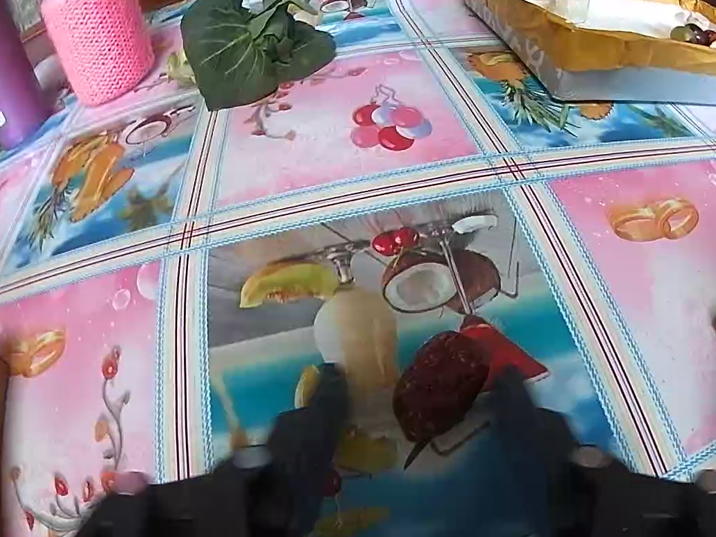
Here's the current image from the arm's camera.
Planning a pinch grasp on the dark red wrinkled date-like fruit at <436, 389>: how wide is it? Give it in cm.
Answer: 2.1 cm
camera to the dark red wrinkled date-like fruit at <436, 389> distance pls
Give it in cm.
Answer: 11.2 cm
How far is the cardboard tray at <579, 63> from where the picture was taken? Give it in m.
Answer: 0.201 m
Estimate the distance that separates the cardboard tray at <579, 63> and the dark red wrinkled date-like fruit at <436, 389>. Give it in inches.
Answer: 7.3 in
